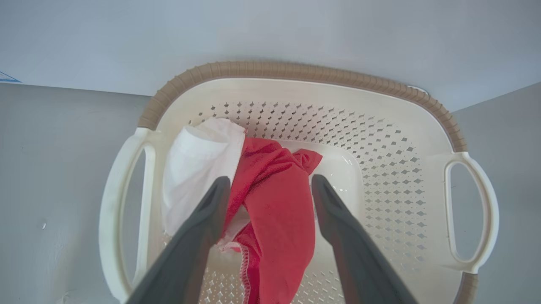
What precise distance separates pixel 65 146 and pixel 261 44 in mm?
269

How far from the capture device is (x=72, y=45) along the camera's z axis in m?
0.166

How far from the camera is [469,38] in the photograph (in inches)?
5.89

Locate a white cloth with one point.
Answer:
(199, 161)

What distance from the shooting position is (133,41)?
0.540 feet

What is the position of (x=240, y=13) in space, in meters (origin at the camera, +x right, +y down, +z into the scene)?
(-0.021, -0.102, 0.136)

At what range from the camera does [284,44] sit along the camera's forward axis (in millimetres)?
167

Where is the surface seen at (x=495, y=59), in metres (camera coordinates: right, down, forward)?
(0.204, -0.094, 0.172)

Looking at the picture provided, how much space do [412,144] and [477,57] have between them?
9.2cm

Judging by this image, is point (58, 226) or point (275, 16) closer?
point (275, 16)

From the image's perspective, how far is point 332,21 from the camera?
0.467 feet

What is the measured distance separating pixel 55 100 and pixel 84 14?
0.579ft

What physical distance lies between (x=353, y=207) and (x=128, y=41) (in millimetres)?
292

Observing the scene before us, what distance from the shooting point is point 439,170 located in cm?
17.8

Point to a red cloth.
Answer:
(274, 199)

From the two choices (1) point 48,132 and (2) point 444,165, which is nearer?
(2) point 444,165

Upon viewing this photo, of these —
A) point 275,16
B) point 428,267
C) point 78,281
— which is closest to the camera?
point 275,16

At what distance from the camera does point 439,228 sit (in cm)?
17.6

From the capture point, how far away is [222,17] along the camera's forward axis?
0.140m
